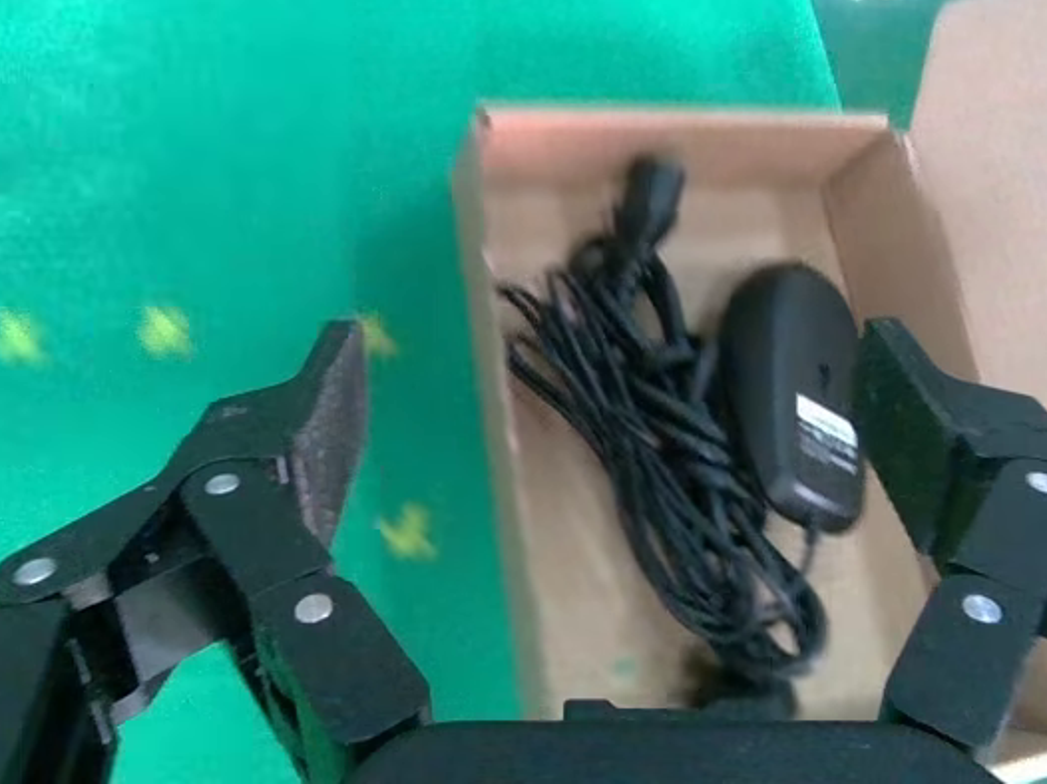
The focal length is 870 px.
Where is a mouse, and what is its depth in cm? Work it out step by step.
Location: (797, 392)
Endpoints: (782, 263), (794, 521)
Apparent size = √((794 - 782)² + (521 - 263)²) = 258 px
Real size ≈ 10.3 cm
Depth = focal length · real size / apparent size = 870 · 10.3 / 258 = 34.7 cm
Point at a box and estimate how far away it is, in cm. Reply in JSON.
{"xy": [482, 265], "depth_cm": 30.5}
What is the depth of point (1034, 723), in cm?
31.0
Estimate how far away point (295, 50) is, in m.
0.35
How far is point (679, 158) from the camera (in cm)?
35.1
